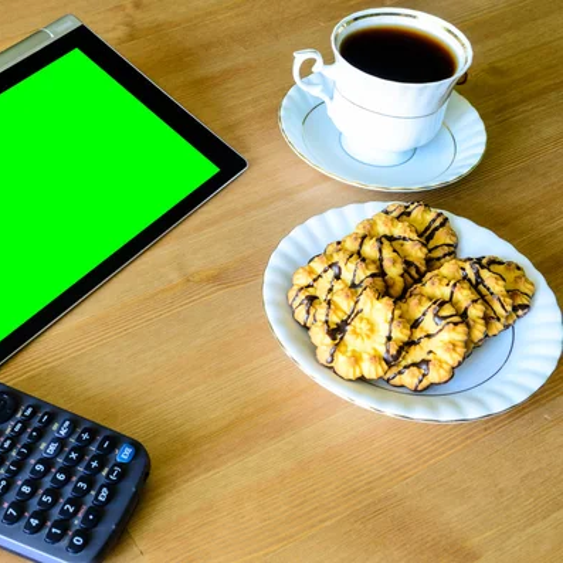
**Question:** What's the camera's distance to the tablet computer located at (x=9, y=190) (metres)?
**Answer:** 0.858 m or so.

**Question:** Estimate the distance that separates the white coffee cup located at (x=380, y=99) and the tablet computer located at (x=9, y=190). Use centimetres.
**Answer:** Just about 25.8 cm.

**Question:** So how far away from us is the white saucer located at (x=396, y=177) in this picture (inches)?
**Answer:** The camera is 35.4 in from the white saucer located at (x=396, y=177).

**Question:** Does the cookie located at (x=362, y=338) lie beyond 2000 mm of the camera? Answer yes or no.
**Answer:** No

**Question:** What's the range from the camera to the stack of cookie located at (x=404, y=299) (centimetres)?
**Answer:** The stack of cookie located at (x=404, y=299) sits about 78.7 cm away.

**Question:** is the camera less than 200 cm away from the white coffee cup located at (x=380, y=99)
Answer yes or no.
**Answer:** Yes

